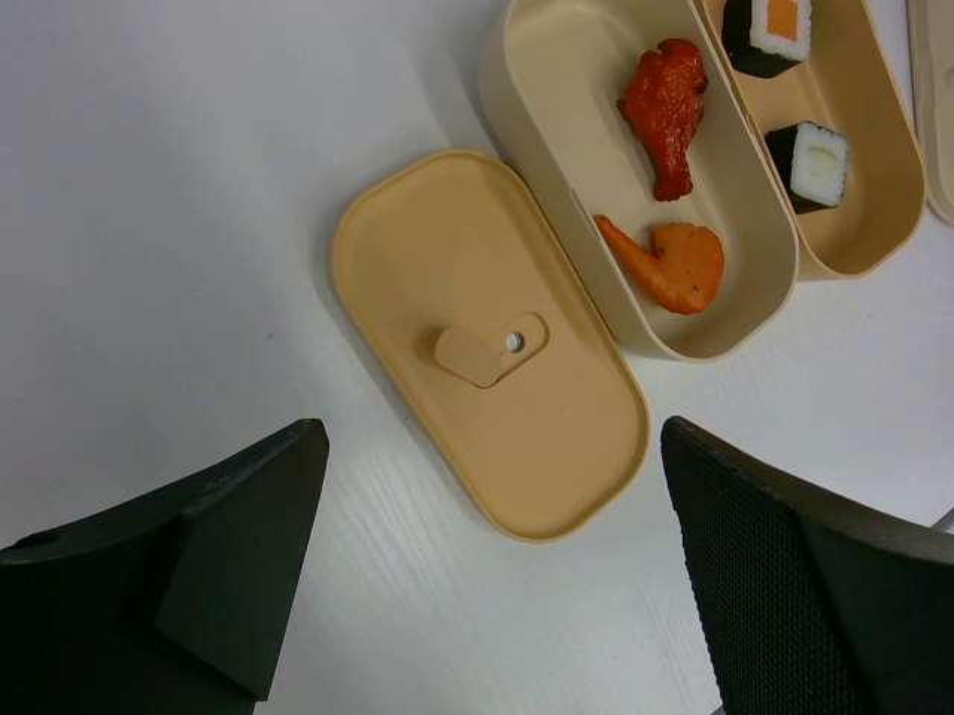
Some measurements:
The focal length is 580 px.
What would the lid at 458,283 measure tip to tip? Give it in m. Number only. 0.187
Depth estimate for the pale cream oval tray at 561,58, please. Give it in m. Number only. 0.282
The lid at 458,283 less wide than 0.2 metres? Yes.
